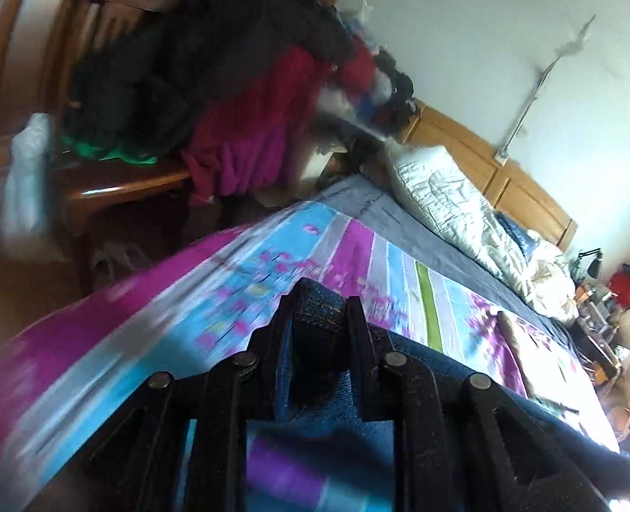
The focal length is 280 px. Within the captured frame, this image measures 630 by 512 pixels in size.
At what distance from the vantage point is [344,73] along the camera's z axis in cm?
100.1

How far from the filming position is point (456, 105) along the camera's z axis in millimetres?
1391

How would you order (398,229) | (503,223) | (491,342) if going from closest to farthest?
1. (491,342)
2. (398,229)
3. (503,223)

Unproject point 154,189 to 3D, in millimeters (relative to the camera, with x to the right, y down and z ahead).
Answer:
(-382, -153, 571)

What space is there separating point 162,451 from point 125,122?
31.72 inches

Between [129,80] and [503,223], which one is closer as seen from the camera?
[129,80]

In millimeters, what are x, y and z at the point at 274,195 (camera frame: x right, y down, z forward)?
(-162, -238, 1085)

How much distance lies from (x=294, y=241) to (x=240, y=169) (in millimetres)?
429

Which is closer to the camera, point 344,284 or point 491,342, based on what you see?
point 344,284

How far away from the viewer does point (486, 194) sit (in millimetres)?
1477

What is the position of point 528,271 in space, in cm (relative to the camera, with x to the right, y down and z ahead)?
(105.8, 9.2, 109.3)

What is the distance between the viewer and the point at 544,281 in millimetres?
1087

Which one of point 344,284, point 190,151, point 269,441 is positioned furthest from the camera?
point 190,151

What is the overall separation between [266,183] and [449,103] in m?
1.28

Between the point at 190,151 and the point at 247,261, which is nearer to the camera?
the point at 247,261

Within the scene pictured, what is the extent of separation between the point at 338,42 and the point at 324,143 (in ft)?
1.40

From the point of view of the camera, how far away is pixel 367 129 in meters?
1.21

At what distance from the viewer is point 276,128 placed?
0.86 m

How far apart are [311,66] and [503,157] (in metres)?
1.34

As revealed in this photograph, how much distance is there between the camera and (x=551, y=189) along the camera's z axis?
4.317 feet

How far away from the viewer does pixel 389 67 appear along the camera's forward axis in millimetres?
1280

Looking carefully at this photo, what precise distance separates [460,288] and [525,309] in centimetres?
56.3

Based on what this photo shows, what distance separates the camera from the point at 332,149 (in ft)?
3.71
